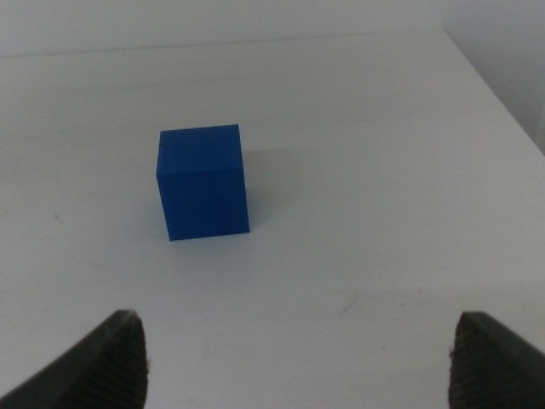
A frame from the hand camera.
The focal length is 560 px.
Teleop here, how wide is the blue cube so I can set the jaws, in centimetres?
About 5.0 cm.

